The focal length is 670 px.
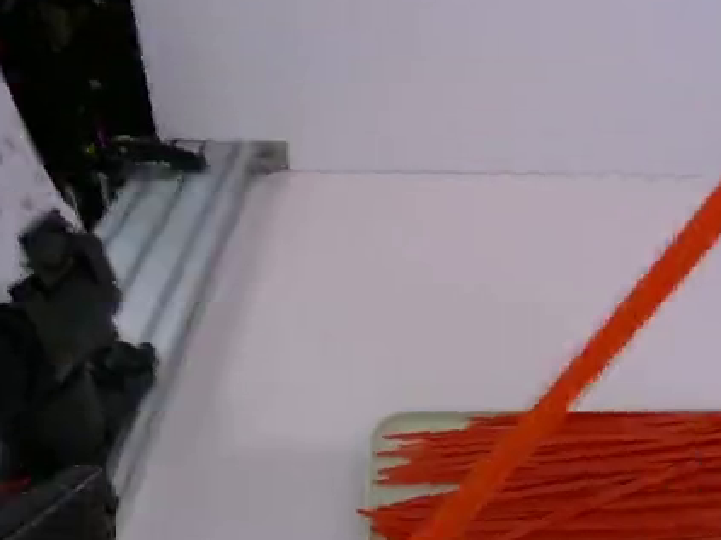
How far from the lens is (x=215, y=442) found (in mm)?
502

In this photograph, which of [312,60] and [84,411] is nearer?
[84,411]

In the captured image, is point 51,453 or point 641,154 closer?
point 51,453

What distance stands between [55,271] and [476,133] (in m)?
0.566

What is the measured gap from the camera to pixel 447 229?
73.4 cm

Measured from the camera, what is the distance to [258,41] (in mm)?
761

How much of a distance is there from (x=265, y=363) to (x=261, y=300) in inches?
3.32

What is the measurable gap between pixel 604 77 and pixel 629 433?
454 millimetres

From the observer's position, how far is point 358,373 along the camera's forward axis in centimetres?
55.4

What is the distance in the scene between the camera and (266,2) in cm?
73.6

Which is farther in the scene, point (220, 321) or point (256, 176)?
point (256, 176)

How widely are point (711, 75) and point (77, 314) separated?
73.3 cm

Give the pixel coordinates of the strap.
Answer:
[686,249]

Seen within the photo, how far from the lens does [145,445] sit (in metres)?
0.495

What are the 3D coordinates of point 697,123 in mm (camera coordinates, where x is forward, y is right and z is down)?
(790, 421, -183)

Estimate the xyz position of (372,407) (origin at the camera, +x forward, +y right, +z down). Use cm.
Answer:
(52.5, 1.0, 10.7)

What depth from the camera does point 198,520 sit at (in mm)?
451

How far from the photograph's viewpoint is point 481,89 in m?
0.778
